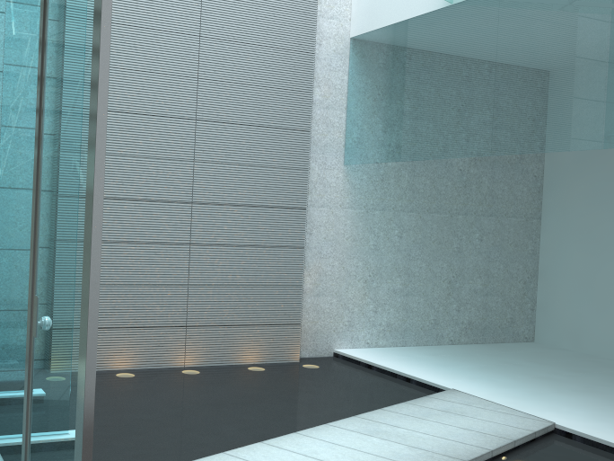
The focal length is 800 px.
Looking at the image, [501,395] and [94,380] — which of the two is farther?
[501,395]

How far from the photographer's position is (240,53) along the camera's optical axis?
6.07 m

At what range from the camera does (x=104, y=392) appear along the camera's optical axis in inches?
197

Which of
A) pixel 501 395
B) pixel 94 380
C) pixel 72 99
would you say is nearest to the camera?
pixel 94 380

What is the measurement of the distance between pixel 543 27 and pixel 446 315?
10.6ft

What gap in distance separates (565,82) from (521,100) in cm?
36

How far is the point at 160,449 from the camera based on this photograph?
3.89m

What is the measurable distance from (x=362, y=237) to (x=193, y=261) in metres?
1.66

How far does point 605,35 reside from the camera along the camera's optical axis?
4502 mm

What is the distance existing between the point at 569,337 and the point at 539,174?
1.58 metres

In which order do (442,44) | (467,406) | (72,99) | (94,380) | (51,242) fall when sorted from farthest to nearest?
(442,44)
(467,406)
(51,242)
(72,99)
(94,380)

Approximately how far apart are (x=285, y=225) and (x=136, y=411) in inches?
87.3

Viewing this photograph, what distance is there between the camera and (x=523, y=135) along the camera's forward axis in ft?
16.4

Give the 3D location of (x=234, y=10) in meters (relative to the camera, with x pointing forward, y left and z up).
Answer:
(6.03, 0.55, 1.67)

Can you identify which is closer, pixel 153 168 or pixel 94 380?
pixel 94 380

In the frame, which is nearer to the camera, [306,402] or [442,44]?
[306,402]

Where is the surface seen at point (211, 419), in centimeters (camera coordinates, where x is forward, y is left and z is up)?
(452, 55, -108)

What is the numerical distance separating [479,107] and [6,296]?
336 centimetres

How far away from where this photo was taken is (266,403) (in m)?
4.99

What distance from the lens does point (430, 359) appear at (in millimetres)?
6629

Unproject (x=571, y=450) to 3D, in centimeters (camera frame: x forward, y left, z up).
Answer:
(436, -141, -118)

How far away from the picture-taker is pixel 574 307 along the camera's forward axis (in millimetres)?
7552

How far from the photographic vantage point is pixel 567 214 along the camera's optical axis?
7.66 meters
